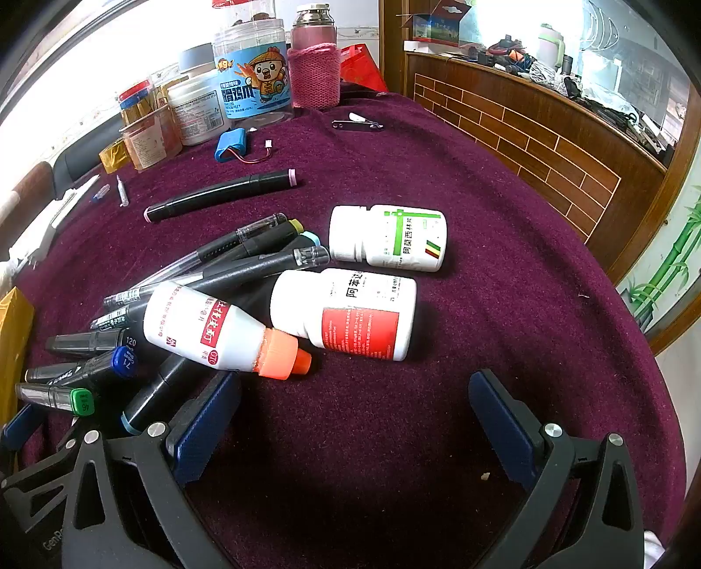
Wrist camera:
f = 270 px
Could you tell me how far apart the orange-capped bottle seen at (219, 333) and the blue battery pack seen at (232, 145) really are?

approximately 0.243m

hey which is further back, the pink-sleeved flask seen at (313, 66) or the orange-capped bottle seen at (219, 333)

the pink-sleeved flask

What distance separates the green-labelled pill bottle seen at (390, 237) from the pink-sleeved flask seen at (313, 66)?

approximately 0.333m

Is the green-labelled pill bottle seen at (390, 237) in excess of 0.06m from the lens? True or false?

true

Checking: how far is the point at (264, 331) from my camera right now?

approximately 0.102m

Along the viewing direction, how far away is the point at (549, 368)?

approximately 0.109m

Can you tell how far the blue battery pack seen at (232, 145) is from the camera?

approximately 0.237m

